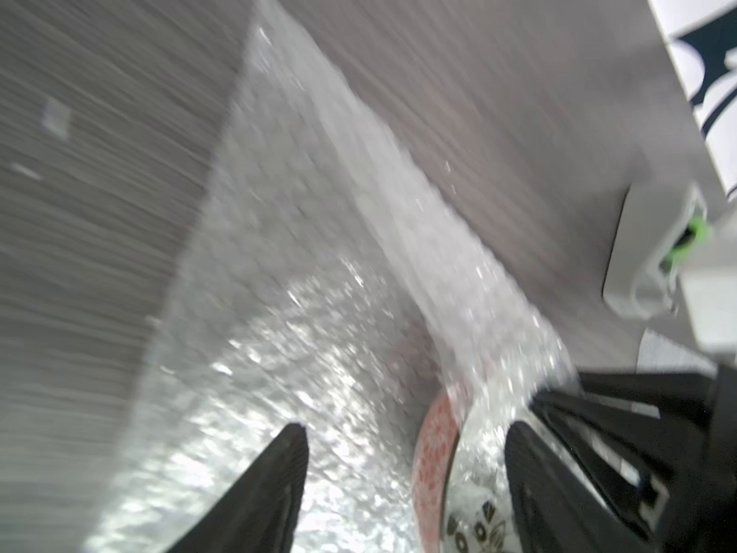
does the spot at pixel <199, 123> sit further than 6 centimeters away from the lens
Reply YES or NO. YES.
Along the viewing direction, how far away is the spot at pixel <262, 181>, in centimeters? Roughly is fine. 13 centimeters.
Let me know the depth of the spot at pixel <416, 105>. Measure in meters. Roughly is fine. 0.16 meters.
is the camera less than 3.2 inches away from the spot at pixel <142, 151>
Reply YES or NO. NO.
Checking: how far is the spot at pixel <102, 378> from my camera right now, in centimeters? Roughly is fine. 12 centimeters.
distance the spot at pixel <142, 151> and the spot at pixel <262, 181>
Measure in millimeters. 39 millimeters.
